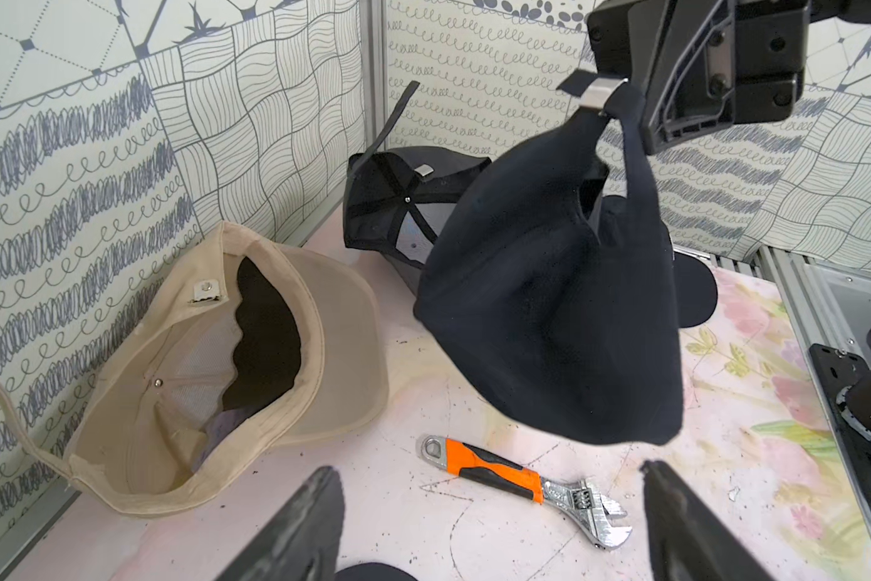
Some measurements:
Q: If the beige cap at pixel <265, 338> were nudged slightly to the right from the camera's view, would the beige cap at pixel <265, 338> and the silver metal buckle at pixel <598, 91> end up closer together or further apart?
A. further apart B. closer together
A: B. closer together
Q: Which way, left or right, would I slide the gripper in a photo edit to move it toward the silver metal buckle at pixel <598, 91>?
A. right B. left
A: A. right
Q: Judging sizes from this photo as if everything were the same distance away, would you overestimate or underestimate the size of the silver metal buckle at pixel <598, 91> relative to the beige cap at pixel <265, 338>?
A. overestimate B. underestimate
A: A. overestimate
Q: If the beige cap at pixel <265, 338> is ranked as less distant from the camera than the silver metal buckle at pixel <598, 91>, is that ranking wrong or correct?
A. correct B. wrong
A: B. wrong
